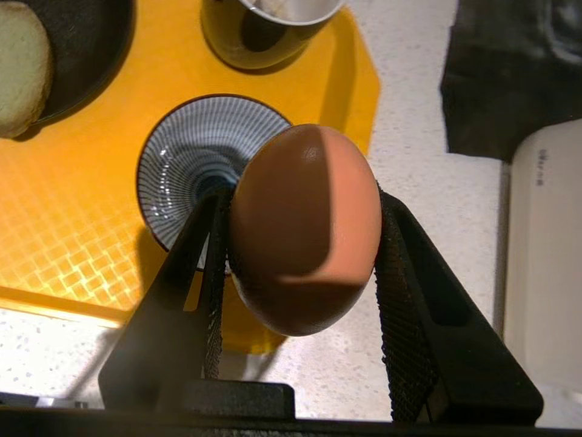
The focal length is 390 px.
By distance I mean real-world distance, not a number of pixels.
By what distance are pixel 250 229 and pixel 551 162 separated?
1.120 ft

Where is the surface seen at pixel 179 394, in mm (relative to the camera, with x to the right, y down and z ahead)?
(-19, 29, 63)

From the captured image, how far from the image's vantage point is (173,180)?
0.24 metres

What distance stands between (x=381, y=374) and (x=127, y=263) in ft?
0.69

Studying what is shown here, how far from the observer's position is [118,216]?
25.0 centimetres

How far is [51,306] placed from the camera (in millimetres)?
233

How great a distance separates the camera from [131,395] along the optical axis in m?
0.07

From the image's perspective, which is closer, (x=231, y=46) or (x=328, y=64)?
(x=231, y=46)

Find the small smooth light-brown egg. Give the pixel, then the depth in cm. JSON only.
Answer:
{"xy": [305, 227], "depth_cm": 10.0}

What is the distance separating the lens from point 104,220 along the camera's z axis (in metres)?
0.25

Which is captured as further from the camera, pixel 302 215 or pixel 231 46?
pixel 231 46

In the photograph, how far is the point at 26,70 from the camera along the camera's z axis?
8.56 inches

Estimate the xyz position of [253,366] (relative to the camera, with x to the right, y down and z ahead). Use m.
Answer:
(-0.027, 0.105, 0.277)

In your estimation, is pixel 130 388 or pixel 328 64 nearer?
pixel 130 388

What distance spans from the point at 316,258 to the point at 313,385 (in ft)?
0.74

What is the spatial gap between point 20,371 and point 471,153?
0.42 meters

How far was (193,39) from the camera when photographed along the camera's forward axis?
28.5cm

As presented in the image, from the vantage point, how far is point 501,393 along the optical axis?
6.9 centimetres
